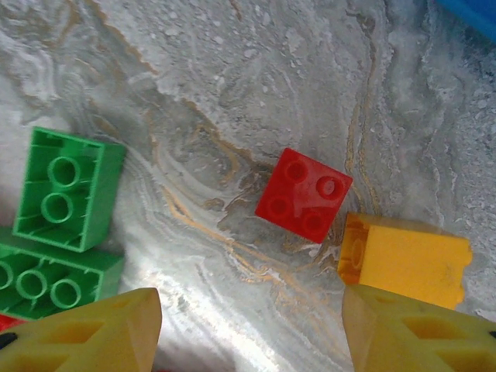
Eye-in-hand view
How far vertically does the red lego near 304,194 sit from the gripper's forward line, in the gripper's own frame? -> 1.5 cm up
If we only count the gripper's forward direction, how far is the yellow lego near 404,260 from the fingertips? -> ~2.3 cm
Checking: how far is the red lego near 304,194 from my camera right now? -> ~12.7 cm
is the yellow lego near 404,260 on the gripper's right side -> yes
